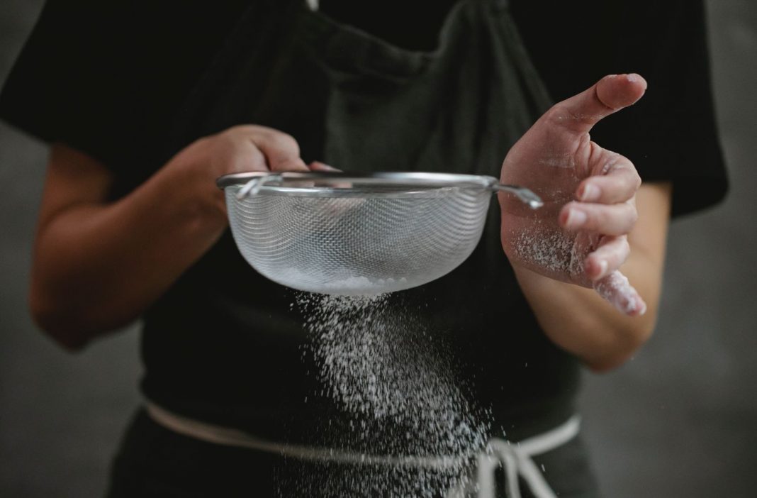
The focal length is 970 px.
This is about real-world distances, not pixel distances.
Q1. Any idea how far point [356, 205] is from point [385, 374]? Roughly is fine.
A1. 16cm

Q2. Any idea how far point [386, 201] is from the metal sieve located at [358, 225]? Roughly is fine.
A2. 3cm

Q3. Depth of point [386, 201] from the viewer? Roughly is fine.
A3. 66cm

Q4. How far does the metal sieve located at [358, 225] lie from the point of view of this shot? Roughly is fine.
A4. 67cm

